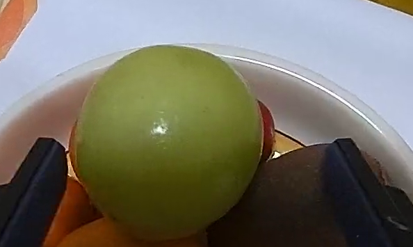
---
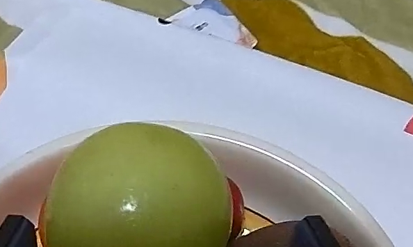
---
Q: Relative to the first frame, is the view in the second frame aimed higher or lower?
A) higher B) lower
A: A
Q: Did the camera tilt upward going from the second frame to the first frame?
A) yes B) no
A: B
